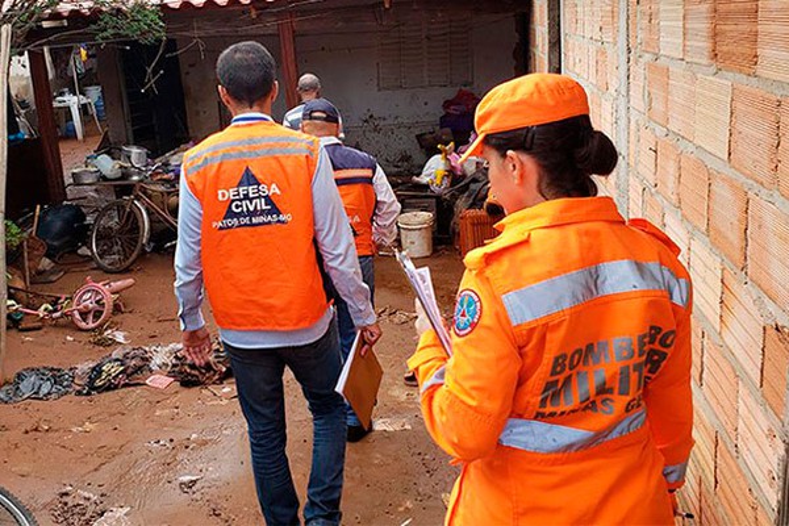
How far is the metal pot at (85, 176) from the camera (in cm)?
967.2
